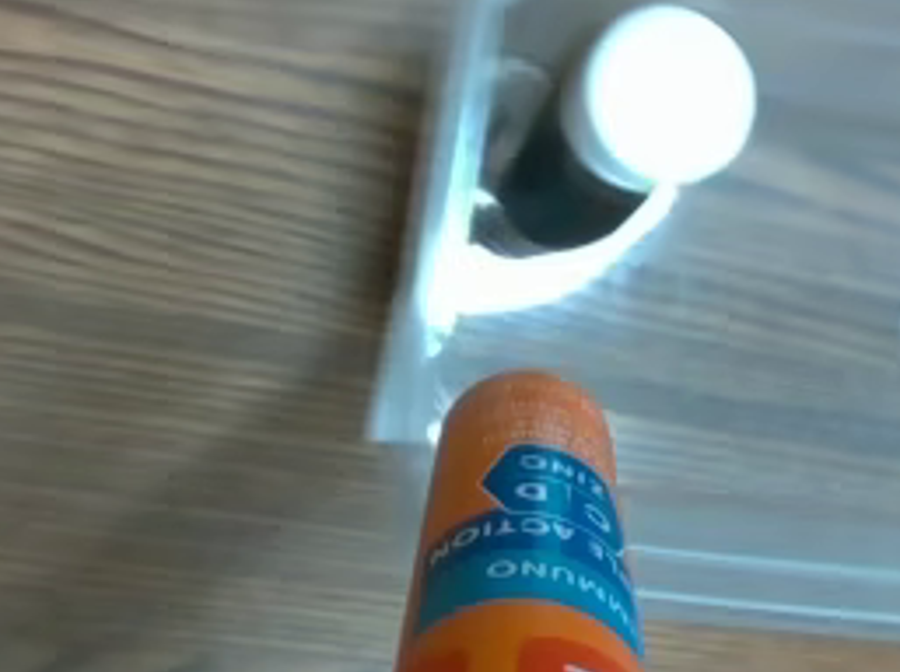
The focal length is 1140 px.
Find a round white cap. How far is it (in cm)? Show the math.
Position in the image: (656, 106)
Endpoints: (594, 170), (728, 36)
Size in pixels = √((728 - 594)² + (170 - 36)²) = 190 px
Actual size ≈ 3.2 cm
Distance = focal length × actual size / size in pixels = 1140 × 3.2 / 190 = 19.2 cm
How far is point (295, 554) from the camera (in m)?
0.312
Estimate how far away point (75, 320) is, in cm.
29.2
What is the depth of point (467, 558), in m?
0.121
